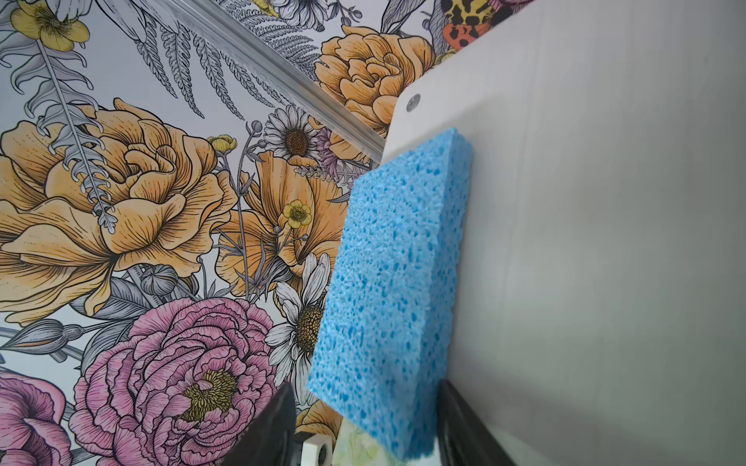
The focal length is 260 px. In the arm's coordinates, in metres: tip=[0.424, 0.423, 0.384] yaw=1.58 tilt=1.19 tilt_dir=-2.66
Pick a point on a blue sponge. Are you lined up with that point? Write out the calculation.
Blue sponge: pixel (377, 376)
Where the gripper would land if it went straight down: (386, 393)
Gap right in the picture: about -0.005 m
Gap up in the picture: about 0.005 m
Picture right, in the arm's axes = (cos(yaw), sin(yaw)) = (cos(1.58), sin(1.58)) = (-0.009, 1.000)
Picture up, in the arm's axes = (-sin(yaw), cos(yaw)) = (-1.000, -0.009)
Move = gap right * picture right + gap up * picture up = -0.005 * (-0.009, 1.000) + 0.005 * (-1.000, -0.009) = (-0.005, -0.005) m
Target = tip + move = (0.424, 0.423) + (-0.005, -0.005) = (0.419, 0.418) m
Length of the move = sqrt((-0.005)^2 + (-0.005)^2) = 0.007 m
Lined up (within 0.02 m)? 0.007 < 0.02, so yes
